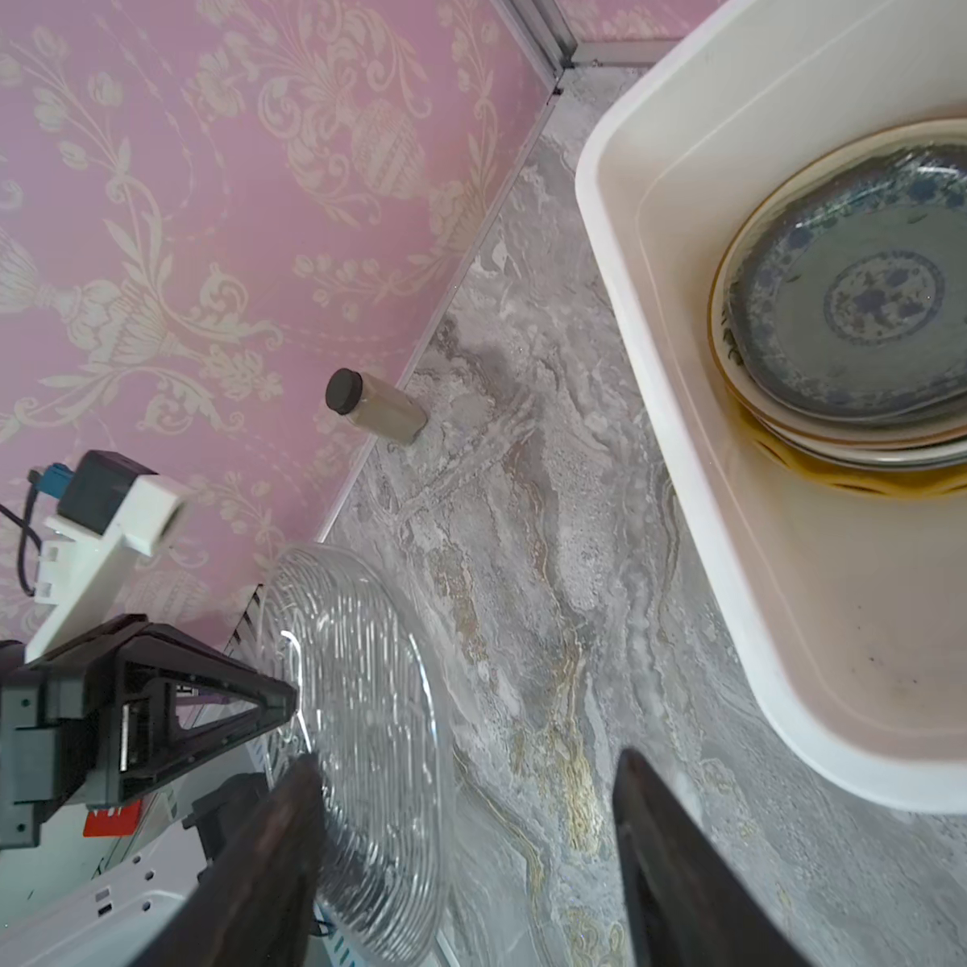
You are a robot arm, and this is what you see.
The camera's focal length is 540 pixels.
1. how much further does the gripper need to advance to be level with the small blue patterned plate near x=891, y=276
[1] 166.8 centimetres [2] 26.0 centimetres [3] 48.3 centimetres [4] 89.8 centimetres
[2] 26.0 centimetres
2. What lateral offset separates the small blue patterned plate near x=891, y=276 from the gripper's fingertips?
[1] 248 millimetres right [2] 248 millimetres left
[1] 248 millimetres right
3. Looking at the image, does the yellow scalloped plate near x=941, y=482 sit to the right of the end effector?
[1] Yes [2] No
[1] Yes
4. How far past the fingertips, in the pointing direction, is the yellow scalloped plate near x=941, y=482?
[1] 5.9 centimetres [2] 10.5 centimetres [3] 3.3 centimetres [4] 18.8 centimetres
[4] 18.8 centimetres
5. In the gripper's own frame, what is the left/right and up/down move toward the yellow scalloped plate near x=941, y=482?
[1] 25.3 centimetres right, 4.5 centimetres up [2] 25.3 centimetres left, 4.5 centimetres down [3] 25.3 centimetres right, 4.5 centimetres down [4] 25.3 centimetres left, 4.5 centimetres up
[3] 25.3 centimetres right, 4.5 centimetres down
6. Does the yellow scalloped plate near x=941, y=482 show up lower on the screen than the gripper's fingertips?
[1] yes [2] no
[2] no
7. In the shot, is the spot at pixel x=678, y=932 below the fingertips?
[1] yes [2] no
[1] yes
